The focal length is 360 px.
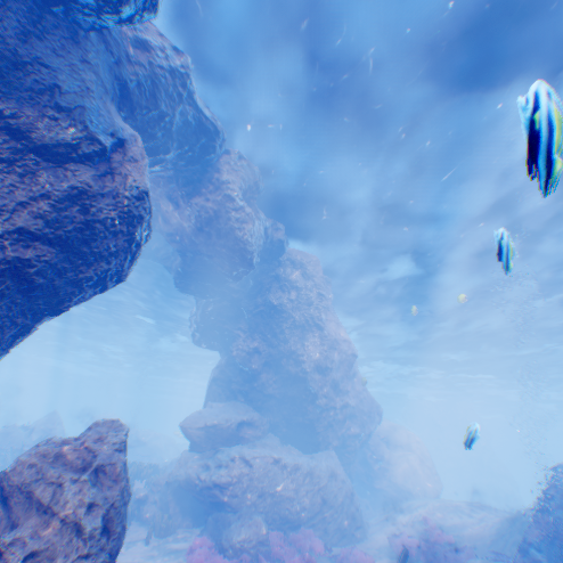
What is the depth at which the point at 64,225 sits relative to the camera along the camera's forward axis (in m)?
5.72

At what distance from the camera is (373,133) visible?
11.7 meters

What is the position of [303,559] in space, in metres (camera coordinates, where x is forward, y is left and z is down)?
(11.65, -0.75, 9.36)

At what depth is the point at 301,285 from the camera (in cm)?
1696

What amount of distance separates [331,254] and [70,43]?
1380 cm

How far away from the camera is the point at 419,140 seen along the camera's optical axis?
11.7 metres

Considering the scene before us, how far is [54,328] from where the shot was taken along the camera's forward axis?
36.5 m

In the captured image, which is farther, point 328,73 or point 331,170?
point 331,170

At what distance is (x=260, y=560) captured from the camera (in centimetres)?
1113

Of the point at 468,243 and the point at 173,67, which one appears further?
the point at 468,243

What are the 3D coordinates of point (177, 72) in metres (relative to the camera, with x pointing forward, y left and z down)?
(8.79, 2.40, -4.79)

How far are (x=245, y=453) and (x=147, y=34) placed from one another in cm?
1314

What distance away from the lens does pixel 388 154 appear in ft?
40.4

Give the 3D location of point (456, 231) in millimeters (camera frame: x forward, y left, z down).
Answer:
(15639, -7443, -2047)

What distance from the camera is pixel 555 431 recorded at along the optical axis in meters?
67.9

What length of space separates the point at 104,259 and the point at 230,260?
6.79 m

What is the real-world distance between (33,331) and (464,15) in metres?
11.0

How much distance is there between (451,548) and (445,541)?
167cm

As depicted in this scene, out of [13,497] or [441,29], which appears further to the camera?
[441,29]

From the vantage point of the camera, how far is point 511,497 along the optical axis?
4133cm

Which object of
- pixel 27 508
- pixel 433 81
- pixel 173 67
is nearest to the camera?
pixel 27 508

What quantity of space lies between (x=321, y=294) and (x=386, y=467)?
43.9 ft

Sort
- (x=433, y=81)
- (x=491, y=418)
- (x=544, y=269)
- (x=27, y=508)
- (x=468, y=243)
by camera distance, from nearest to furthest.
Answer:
(x=27, y=508), (x=433, y=81), (x=468, y=243), (x=544, y=269), (x=491, y=418)
